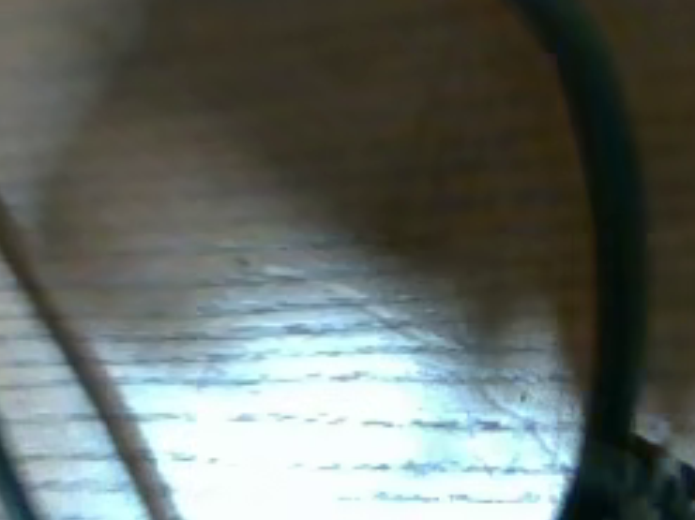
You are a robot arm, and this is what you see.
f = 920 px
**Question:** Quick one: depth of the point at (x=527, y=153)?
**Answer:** ~4.4 in

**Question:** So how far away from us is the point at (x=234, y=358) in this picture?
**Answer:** ~4.8 in

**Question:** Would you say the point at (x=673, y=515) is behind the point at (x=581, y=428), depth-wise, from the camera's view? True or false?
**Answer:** false

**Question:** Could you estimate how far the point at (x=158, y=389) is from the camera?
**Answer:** ~4.9 in

